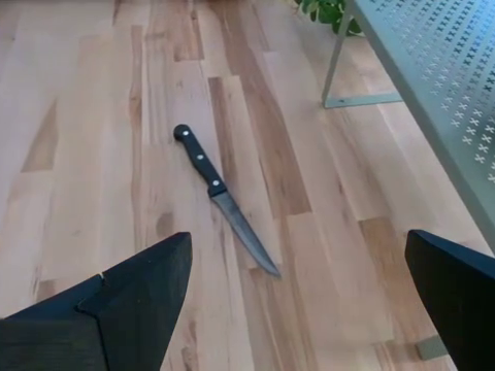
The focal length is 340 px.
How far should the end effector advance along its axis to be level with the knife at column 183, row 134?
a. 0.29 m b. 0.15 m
a.
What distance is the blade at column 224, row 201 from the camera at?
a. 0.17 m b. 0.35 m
b.
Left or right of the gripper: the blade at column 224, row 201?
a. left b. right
a.
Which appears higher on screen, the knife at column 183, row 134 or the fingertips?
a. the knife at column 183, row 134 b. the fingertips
a.
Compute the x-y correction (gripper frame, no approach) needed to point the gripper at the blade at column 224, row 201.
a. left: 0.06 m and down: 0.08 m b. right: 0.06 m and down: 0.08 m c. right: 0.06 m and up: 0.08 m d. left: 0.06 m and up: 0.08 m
a.
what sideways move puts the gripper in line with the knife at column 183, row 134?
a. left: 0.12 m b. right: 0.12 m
a.
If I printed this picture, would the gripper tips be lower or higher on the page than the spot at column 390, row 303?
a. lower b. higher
b.
